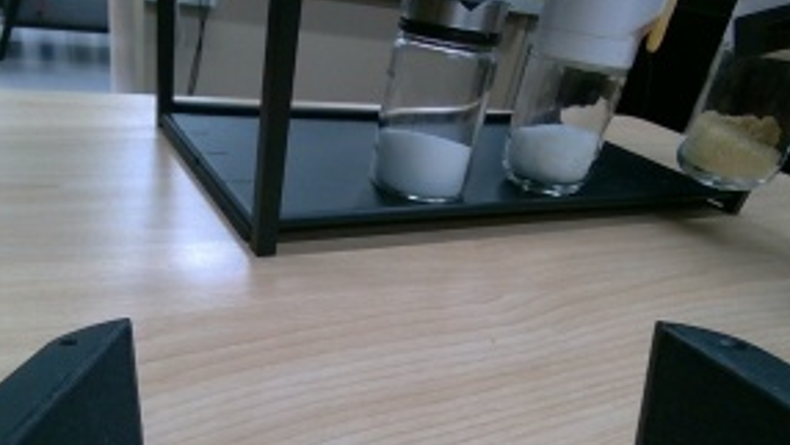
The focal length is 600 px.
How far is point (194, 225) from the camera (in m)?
0.300
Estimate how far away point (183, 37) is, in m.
1.460
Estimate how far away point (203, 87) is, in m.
1.550
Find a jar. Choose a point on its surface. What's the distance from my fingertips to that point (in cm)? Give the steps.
Where the fingertips would meet: pixel (388, 346), depth ~ 11.2 cm
Jar: pixel (443, 70), depth ~ 30.8 cm
Forward = object depth - fingertip depth = 30.8 - 11.2 = 19.6 cm
Right of the fingertips ~ 4.7 cm
Down from the fingertips ~ -13.1 cm
Total distance = sqrt(forward**2 + right**2 + down**2) = sqrt(19.6**2 + 4.7**2 + (-13.1)**2) = 24.0 cm
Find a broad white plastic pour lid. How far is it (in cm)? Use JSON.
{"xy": [600, 15], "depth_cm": 32.7}
